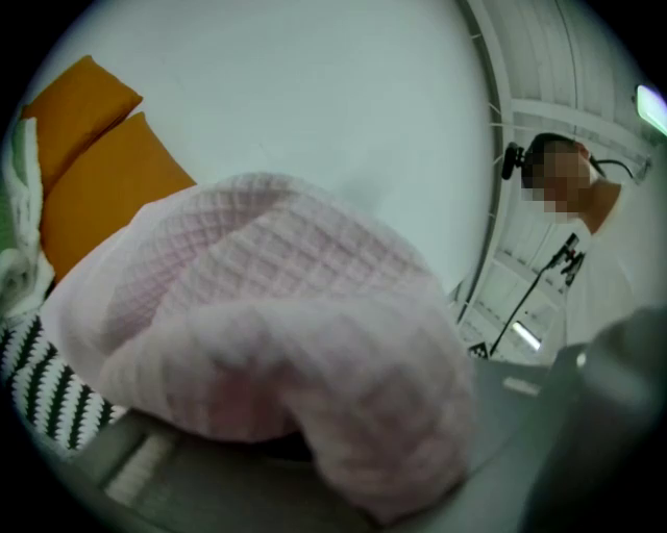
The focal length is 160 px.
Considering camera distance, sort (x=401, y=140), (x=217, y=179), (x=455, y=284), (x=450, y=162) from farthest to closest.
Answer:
(x=455, y=284) > (x=450, y=162) > (x=401, y=140) > (x=217, y=179)

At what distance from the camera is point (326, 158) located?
0.620 metres

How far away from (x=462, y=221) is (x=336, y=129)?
1486 mm

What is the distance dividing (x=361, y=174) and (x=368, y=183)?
69mm

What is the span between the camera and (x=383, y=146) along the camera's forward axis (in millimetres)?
678

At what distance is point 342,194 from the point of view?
0.752 metres

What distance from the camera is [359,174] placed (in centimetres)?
72.0

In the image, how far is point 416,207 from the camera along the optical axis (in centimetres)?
98.9

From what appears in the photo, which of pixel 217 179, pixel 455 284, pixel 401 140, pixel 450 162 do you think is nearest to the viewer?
pixel 217 179

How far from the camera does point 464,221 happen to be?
1327 millimetres

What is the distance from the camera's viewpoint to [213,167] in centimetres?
44.8

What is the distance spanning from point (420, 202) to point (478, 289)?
314.5 centimetres

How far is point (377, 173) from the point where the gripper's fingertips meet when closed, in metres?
0.875

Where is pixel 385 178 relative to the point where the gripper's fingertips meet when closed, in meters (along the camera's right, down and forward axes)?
(0.265, -0.542, 0.678)

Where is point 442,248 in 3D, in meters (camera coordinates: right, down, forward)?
(1.026, -0.173, 1.344)

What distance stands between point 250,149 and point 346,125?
1.386 ft

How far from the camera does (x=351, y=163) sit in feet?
2.216

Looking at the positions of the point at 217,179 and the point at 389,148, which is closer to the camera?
the point at 217,179

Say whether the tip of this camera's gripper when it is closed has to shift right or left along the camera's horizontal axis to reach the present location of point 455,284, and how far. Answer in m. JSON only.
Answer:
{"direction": "right", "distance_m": 1.732}

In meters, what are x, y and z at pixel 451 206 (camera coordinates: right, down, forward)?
(1.004, -0.518, 1.137)

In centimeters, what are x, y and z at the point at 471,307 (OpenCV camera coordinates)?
(332.5, 102.1, 309.1)

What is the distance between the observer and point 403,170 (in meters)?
0.800

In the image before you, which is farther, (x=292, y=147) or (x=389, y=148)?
(x=389, y=148)

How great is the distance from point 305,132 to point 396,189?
596mm

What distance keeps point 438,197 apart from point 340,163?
2.764 ft
